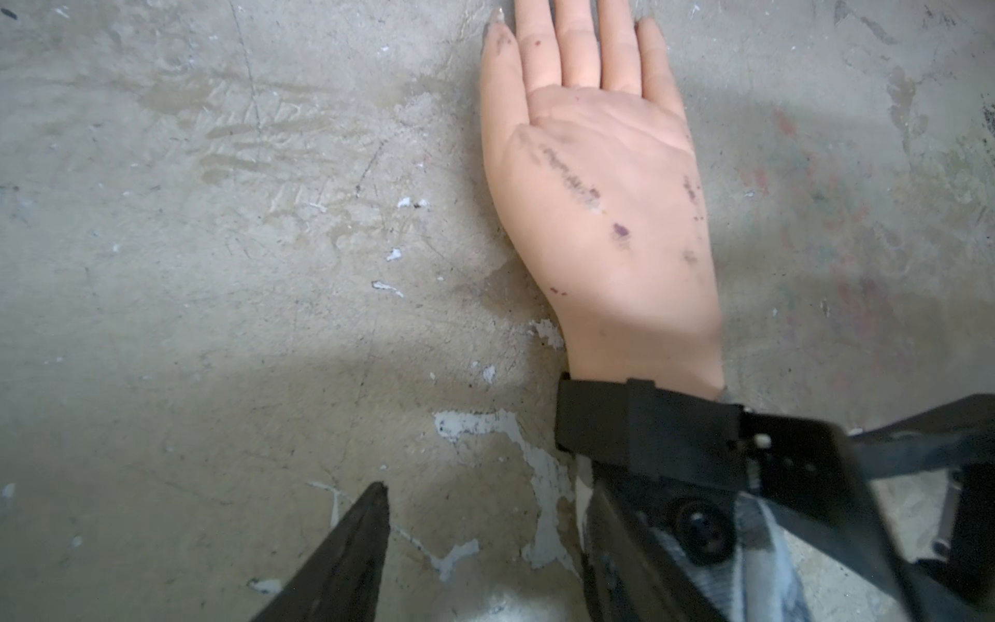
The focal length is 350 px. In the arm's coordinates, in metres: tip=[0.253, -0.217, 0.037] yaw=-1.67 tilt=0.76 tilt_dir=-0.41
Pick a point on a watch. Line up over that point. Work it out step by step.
Watch: pixel (645, 424)
Going straight down, the gripper lands at: (471, 481)
Offset right in the image ≈ 0.037 m
Offset up in the image ≈ 0.020 m
Image right, in the arm's axes = (cos(yaw), sin(yaw)) = (cos(-1.67), sin(-1.67)) = (-0.099, -0.995)
Image up, in the arm's axes = (-sin(yaw), cos(yaw)) = (0.995, -0.099)
Move = offset right · image right + offset up · image up = 0.037 · (-0.099, -0.995) + 0.020 · (0.995, -0.099) = (0.016, -0.039) m
New position = tip + move = (0.253, -0.217) + (0.016, -0.039) = (0.269, -0.256) m
Length of the move = √(0.016² + (-0.039)²) = 0.042 m
Already lined up (within 0.02 m)? 0.042 ≥ 0.02, so no
